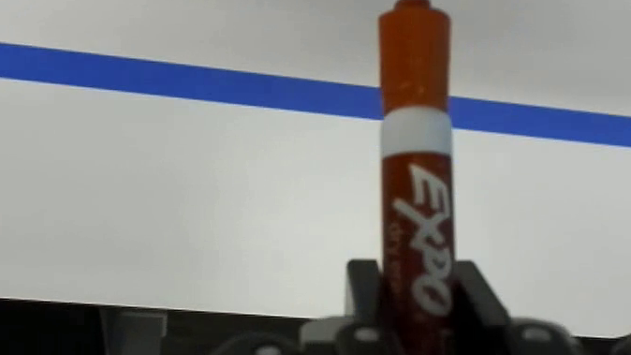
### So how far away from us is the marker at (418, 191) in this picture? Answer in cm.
15.4 centimeters.

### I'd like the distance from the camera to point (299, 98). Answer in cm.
37.5 centimeters.

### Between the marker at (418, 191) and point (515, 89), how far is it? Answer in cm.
24.2 centimeters.

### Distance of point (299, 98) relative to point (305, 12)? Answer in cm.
5.6 centimeters.

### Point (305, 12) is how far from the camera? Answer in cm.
33.1 centimeters.

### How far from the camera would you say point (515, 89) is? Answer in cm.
37.6 centimeters.

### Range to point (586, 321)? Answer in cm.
59.5 centimeters.

